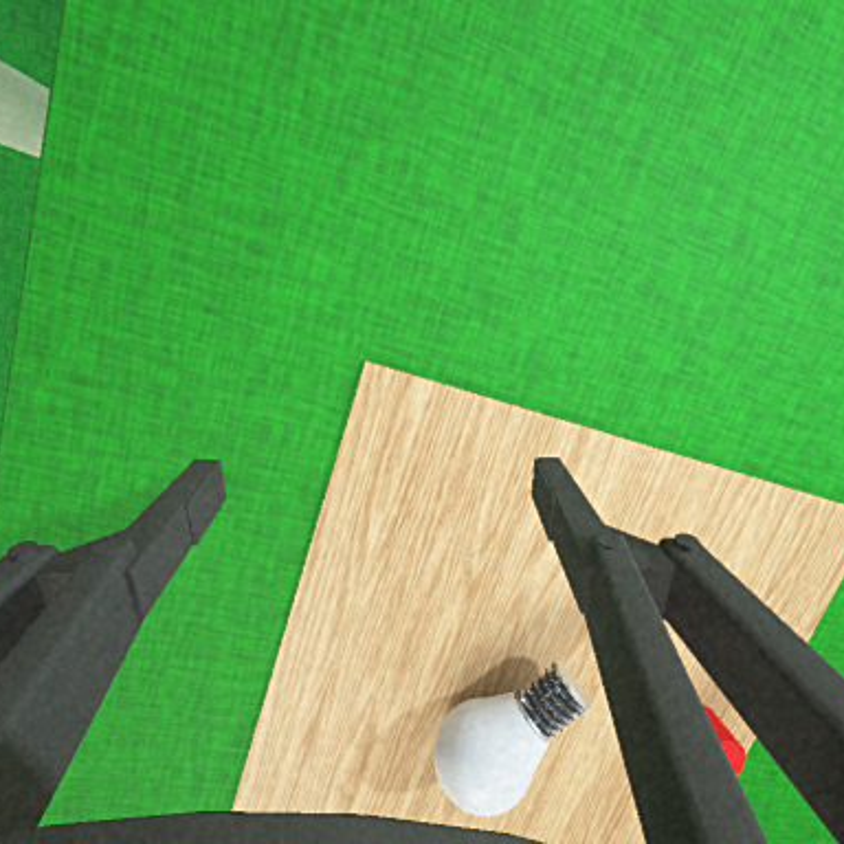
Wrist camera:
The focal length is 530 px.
how far do the fingers have to go forward to get to the bulb located at (x=504, y=741)
Measure in cm. Return JSON. -> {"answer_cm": 3.8}
Are my fingertips within 8.3 centimeters of the spot at pixel (x=495, y=757)? Return JSON. -> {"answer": false}
If the end effector travels 2.9 centimeters straight along where it's pointed, does it stop short of the spot at pixel (x=590, y=840)? Return JSON. -> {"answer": true}
In the gripper frame, what is the left/right and up/down move toward the spot at pixel (x=590, y=840) (cm)? Return JSON. Positive means right and up. -> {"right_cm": 10.9, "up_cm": -28.8}
How far do you have to raise or lower the gripper, in its own frame, to point straight at the bulb located at (x=504, y=741) (cm)? Return JSON. Use signs: + is up. -> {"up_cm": -15.7}
